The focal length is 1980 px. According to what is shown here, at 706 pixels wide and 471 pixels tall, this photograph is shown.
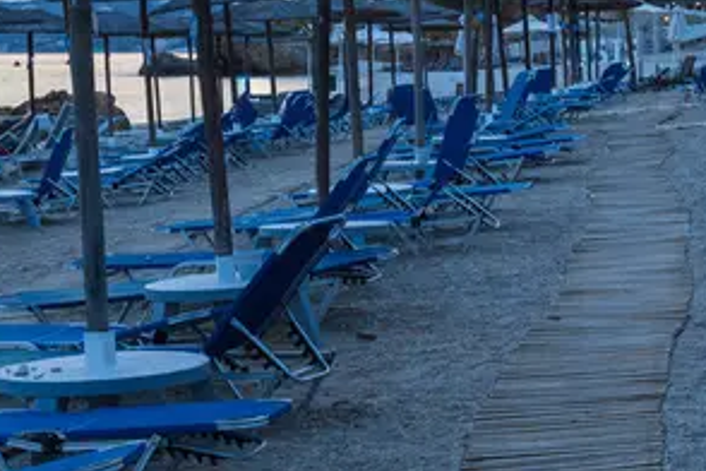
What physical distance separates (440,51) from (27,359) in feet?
192

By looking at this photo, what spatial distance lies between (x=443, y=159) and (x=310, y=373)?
4644 millimetres

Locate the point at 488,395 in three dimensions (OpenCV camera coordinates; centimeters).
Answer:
(45, 53, 660)

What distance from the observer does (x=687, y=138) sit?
70.2 feet

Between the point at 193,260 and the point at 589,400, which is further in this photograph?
the point at 193,260

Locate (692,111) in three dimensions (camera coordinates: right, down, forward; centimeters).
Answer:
(489, -178, 2828)

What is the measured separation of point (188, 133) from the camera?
1866cm

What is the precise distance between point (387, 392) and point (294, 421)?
1.73 ft

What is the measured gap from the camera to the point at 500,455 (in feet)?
18.5

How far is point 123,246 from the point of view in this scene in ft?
44.1

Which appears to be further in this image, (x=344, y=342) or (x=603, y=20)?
(x=603, y=20)

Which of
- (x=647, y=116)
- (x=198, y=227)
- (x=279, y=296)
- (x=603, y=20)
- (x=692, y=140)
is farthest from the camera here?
(x=603, y=20)

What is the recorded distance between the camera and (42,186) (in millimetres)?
16002

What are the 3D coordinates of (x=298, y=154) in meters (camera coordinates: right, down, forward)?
(-0.66, -0.99, 24.36)

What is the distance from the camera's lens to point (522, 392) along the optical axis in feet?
21.5

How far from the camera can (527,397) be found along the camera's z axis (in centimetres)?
646

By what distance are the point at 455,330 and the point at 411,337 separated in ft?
0.63

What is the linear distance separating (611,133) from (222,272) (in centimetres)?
1685

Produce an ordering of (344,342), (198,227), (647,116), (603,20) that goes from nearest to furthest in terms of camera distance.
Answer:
(344,342)
(198,227)
(647,116)
(603,20)

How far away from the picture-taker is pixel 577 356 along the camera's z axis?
282 inches

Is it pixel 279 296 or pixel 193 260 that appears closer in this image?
pixel 279 296

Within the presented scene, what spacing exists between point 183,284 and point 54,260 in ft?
18.2

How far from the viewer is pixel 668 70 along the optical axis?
46.4 m
